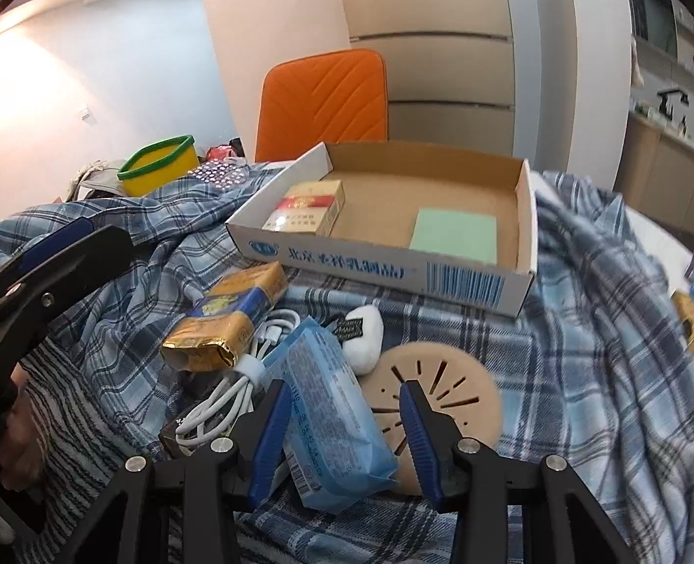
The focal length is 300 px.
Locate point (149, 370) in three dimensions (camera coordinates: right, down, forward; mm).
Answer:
(-150, 64, 187)

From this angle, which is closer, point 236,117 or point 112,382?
point 112,382

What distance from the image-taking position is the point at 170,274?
24.6 centimetres

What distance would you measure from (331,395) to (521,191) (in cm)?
25.3

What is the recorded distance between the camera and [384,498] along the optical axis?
0.11 metres

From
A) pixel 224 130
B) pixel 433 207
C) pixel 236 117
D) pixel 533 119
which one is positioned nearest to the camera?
pixel 433 207

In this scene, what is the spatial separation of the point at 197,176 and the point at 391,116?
2.439 feet

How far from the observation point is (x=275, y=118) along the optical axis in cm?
64.7

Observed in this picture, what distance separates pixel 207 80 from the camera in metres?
2.44

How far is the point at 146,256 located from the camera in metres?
0.28

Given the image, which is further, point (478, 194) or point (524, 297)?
point (478, 194)

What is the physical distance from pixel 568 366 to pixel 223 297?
0.719 ft

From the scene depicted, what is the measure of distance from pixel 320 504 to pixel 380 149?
0.33m

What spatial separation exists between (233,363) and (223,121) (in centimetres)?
352.4

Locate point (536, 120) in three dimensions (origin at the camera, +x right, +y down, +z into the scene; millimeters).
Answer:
(916, -814, 1109)

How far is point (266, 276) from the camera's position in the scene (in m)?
0.19

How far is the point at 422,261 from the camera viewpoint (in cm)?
17.7

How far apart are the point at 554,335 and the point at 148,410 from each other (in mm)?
268

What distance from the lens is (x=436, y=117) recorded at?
857 mm

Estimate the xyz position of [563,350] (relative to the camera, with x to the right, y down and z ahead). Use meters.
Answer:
(0.132, 0.038, 0.146)

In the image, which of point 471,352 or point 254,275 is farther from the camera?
point 254,275

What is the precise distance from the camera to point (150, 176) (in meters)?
0.37

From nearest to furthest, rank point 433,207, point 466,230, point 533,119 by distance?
1. point 466,230
2. point 433,207
3. point 533,119
